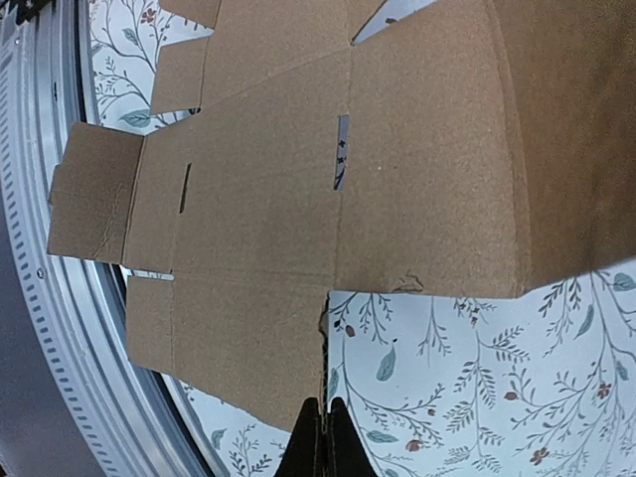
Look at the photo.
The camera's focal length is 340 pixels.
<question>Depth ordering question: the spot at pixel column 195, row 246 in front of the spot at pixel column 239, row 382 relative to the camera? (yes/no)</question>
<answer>no</answer>
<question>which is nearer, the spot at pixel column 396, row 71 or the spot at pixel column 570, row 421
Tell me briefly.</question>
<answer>The spot at pixel column 396, row 71 is closest.</answer>
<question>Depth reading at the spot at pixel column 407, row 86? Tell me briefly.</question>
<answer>Approximately 10.2cm.</answer>
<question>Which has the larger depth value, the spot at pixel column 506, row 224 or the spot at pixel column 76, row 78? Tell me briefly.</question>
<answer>Probably the spot at pixel column 76, row 78.</answer>
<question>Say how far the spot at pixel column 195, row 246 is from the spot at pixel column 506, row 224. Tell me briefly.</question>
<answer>They're about 14.4cm apart.</answer>
